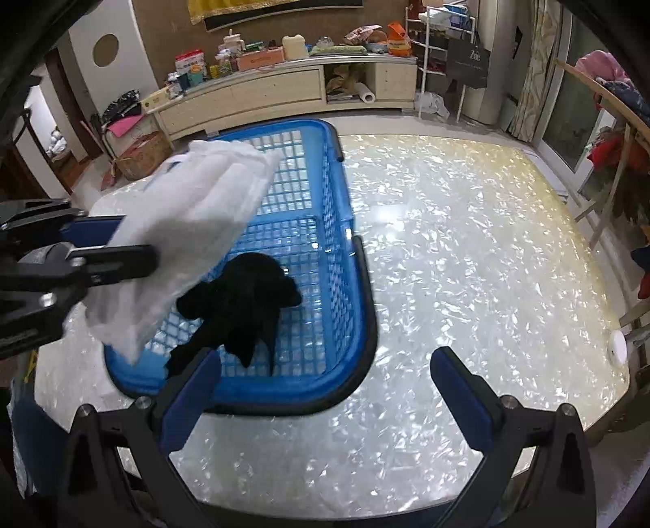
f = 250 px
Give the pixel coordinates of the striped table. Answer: I'd need a view that shows the striped table, and this one doesn't.
Where in the image do you see the pearly table, and how far from the camera (in meters)? Answer: (467,243), 0.29 m
Seen from the camera, which is farther off, pixel (369,228) or pixel (445,420)? Answer: Pixel (369,228)
